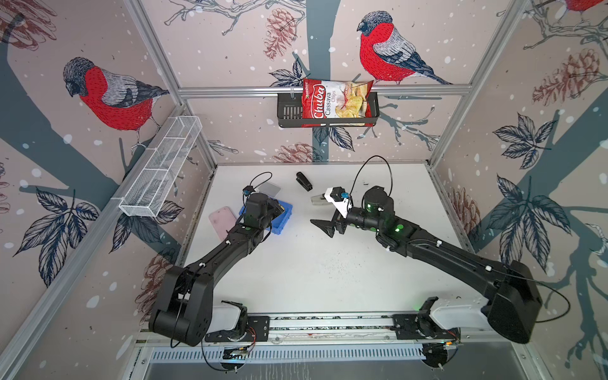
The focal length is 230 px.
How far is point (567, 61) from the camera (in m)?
0.592
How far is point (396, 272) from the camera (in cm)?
86.0
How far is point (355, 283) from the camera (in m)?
0.845
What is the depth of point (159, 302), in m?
0.430
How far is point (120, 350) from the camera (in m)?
0.677
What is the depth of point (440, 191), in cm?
115.1
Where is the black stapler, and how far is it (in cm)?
(307, 185), 110.3 cm
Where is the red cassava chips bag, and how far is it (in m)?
(320, 98), 0.890 m
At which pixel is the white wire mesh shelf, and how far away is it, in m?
(144, 197), 0.707 m
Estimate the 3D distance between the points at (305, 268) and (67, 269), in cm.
65.8
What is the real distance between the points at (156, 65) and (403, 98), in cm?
98.3
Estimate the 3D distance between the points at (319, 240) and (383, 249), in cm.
25.8
